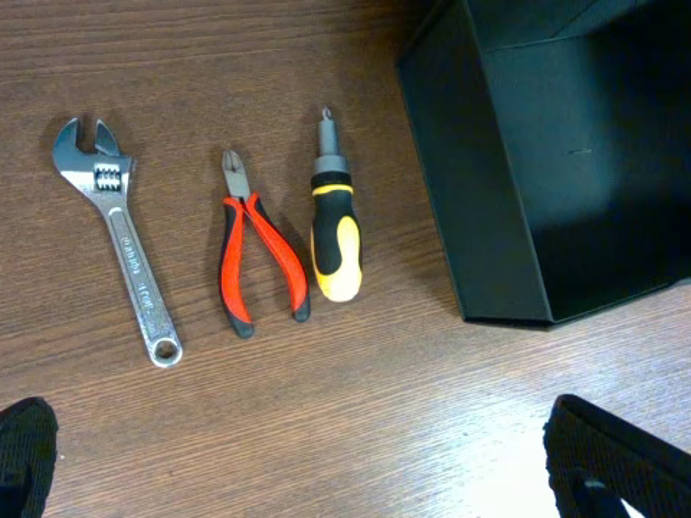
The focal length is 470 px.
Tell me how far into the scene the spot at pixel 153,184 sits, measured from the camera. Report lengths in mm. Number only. 270
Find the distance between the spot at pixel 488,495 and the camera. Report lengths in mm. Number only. 314
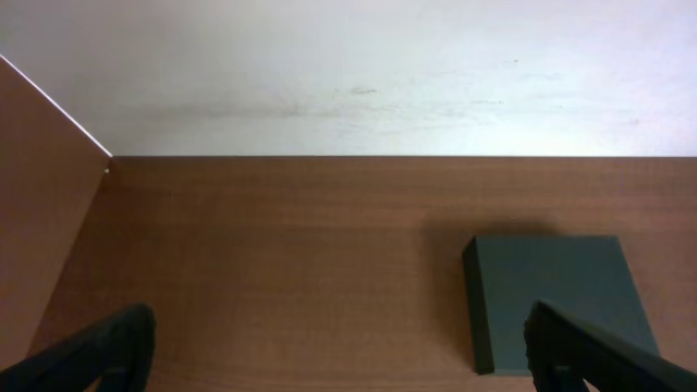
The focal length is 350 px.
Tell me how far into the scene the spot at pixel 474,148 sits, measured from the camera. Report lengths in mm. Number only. 666
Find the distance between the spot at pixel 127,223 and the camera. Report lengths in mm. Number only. 648
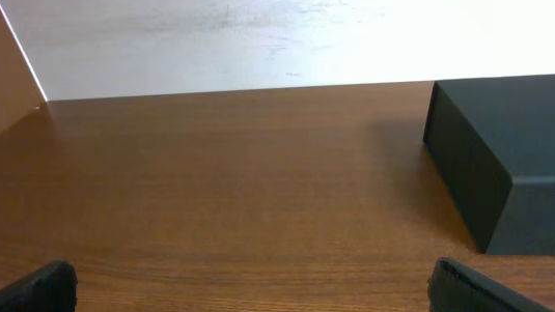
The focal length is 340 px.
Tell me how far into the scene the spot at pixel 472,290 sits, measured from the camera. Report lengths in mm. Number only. 79
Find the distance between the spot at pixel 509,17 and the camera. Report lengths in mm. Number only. 533
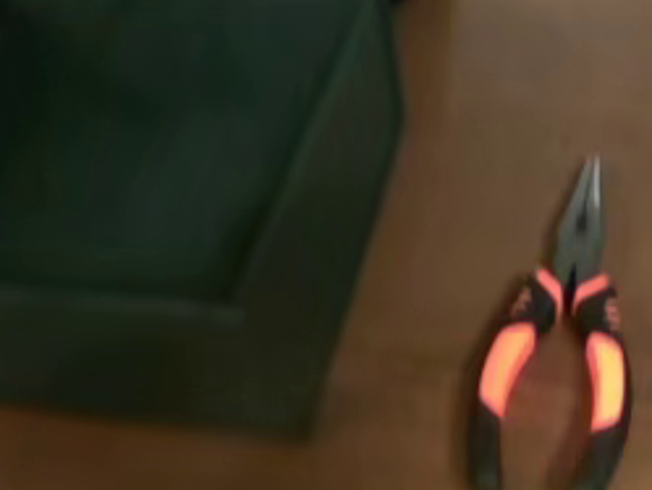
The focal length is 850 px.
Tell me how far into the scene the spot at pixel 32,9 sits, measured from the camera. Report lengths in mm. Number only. 428
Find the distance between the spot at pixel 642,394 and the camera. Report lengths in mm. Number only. 300
